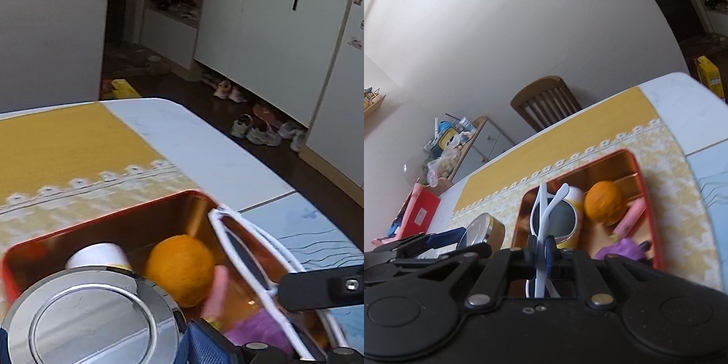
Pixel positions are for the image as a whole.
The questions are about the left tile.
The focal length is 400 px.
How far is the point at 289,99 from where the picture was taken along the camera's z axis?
7.172ft

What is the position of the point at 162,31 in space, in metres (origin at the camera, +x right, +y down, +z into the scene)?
(-0.106, -1.124, 2.848)

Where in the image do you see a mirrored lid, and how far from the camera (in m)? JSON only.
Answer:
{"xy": [92, 344], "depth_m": 0.132}

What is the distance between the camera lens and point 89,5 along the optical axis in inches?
47.07

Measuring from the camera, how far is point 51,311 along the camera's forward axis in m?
0.141

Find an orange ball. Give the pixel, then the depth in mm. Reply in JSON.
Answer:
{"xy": [180, 269], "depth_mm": 278}

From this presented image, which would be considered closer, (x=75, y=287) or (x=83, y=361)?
(x=83, y=361)

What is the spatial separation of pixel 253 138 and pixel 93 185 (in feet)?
6.136

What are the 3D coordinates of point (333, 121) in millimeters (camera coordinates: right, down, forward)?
(809, -328, 1997)

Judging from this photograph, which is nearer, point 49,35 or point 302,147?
point 49,35

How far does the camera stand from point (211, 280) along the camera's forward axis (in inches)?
11.52

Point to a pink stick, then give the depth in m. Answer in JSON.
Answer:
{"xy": [218, 296], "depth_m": 0.307}

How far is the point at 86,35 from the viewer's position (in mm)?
1253

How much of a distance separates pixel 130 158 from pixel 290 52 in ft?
6.172

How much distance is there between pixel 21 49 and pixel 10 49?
37mm

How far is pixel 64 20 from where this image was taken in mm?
1167

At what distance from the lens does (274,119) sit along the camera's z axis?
2.345 m

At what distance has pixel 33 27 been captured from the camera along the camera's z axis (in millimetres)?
1113

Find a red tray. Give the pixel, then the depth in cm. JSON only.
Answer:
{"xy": [76, 231], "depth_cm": 28.2}

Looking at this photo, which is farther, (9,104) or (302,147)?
(302,147)

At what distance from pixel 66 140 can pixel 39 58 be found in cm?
84.5
